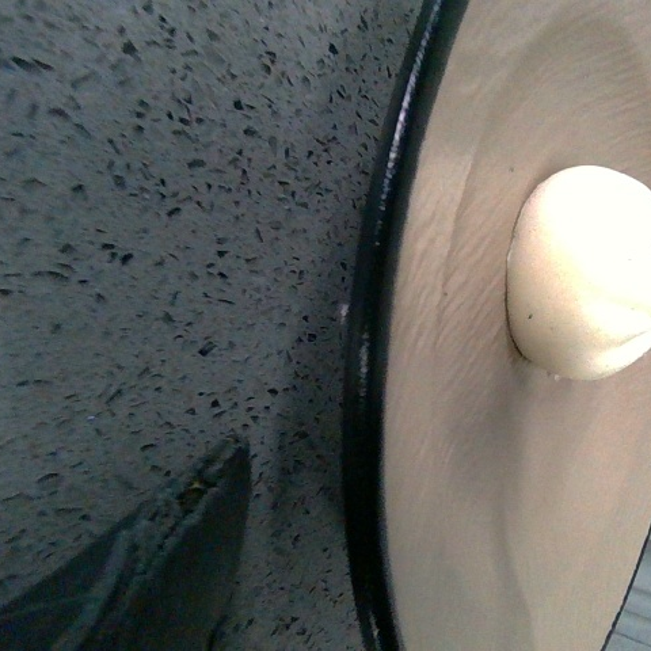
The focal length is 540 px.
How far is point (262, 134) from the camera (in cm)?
10.5
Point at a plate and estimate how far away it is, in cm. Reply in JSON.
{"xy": [453, 448], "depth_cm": 12.9}
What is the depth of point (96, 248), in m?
0.083
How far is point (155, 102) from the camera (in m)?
0.087
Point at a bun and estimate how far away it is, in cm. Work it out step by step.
Location: (596, 271)
Opposite edges: (570, 379), (620, 172)
Span in the image = sqrt((620 - 570)^2 + (379 - 172)^2) = 213 px
True span ≈ 5.4 cm
Depth = focal length * true span / span in the image = 540 * 5.4 / 213 = 13.7 cm
